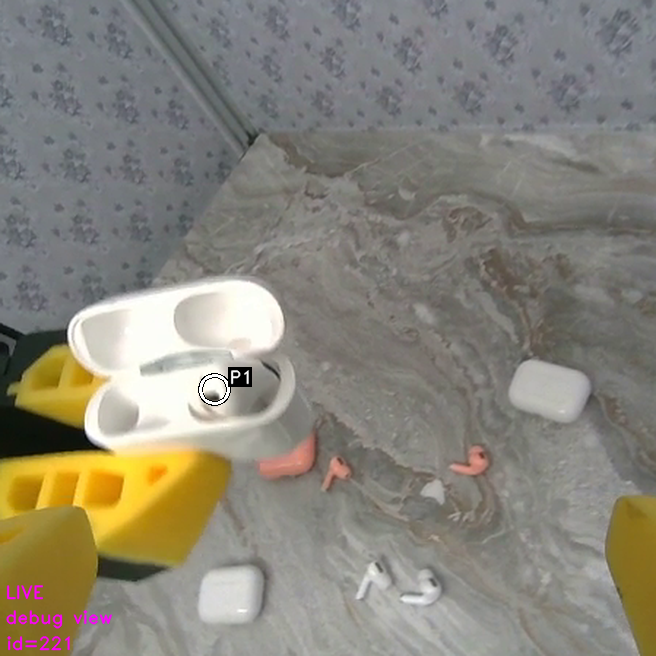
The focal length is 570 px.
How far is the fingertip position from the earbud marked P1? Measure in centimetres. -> 5.9
